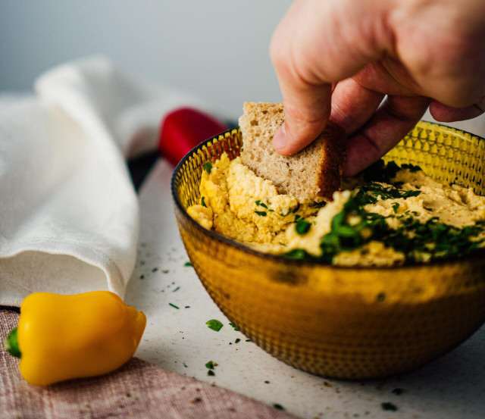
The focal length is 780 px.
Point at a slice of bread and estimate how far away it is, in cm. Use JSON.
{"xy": [298, 166], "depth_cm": 38.3}
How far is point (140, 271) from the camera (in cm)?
44.6
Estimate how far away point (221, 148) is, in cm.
40.6
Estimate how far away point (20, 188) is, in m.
0.491
